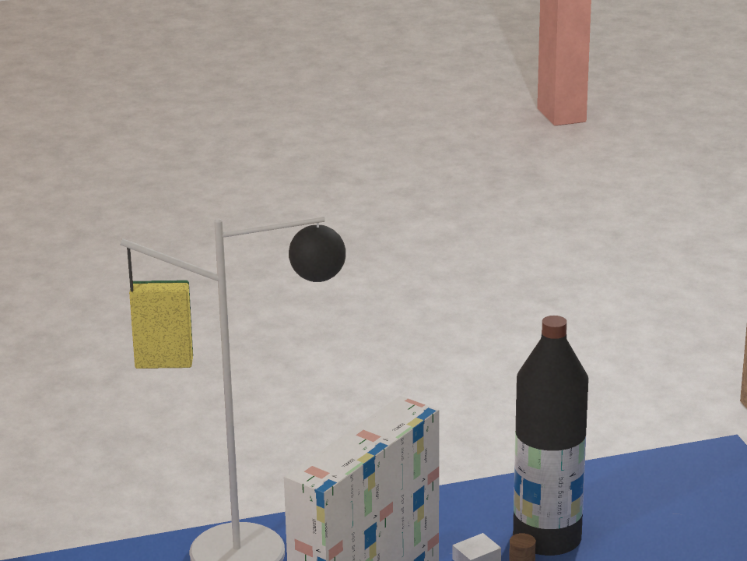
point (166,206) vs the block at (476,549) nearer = The block at (476,549)
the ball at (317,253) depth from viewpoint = 2.13 m
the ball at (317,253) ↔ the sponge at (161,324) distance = 0.22 m
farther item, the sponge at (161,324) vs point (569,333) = Point (569,333)
